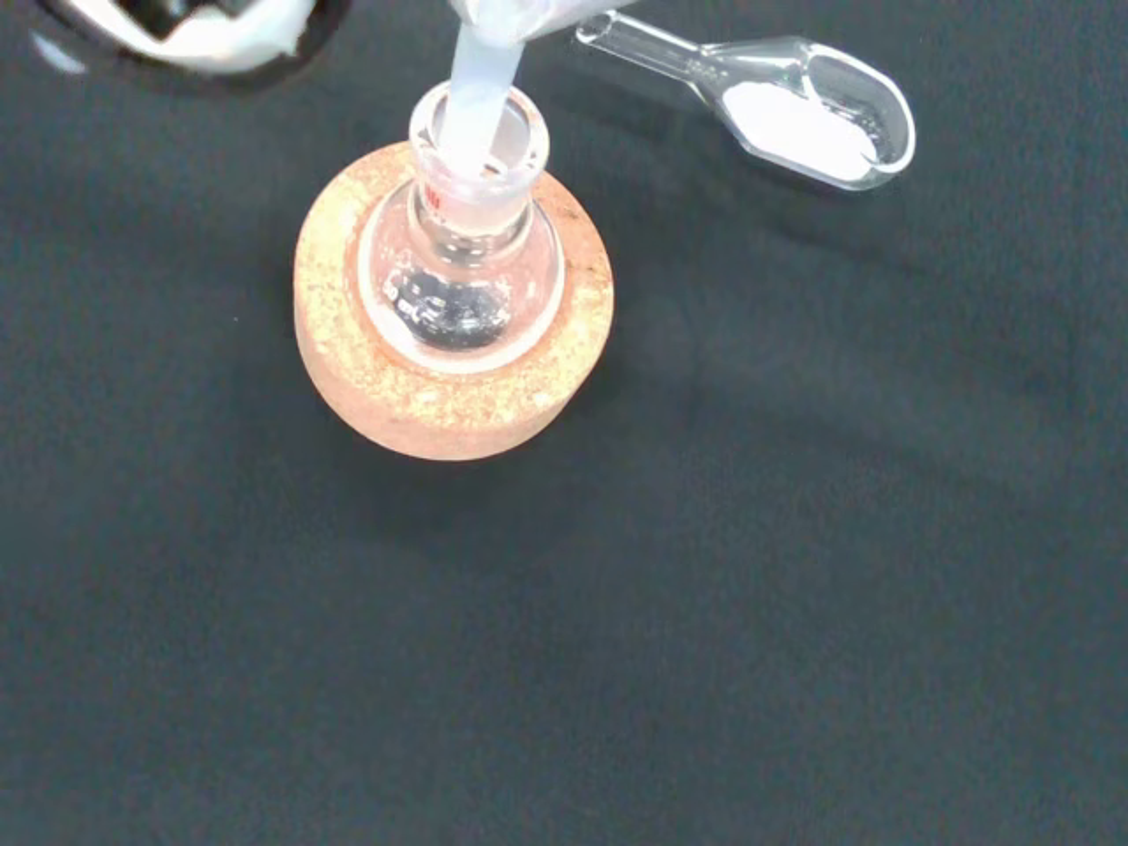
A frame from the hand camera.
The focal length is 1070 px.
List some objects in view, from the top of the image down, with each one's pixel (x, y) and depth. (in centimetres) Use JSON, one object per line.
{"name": "glass weighing scoop", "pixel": [822, 113], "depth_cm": 33.4}
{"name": "white powder", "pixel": [779, 122], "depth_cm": 33.1}
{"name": "clear glass flask", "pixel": [459, 274], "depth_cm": 24.8}

